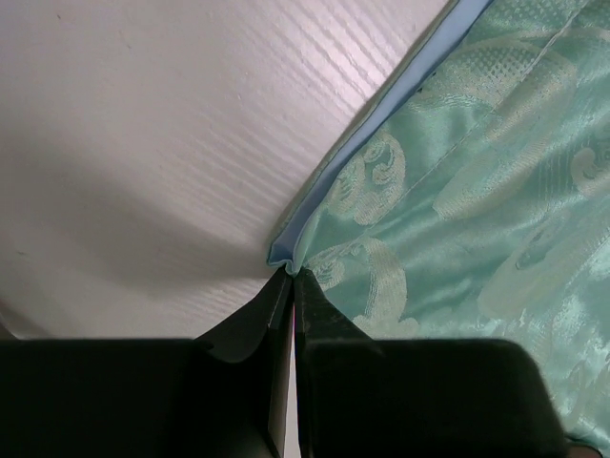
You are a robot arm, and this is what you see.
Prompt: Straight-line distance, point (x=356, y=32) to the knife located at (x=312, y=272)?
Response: I can't see the knife here.

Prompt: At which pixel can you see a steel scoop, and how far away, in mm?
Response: I'd need a view that shows the steel scoop, and this one doesn't.

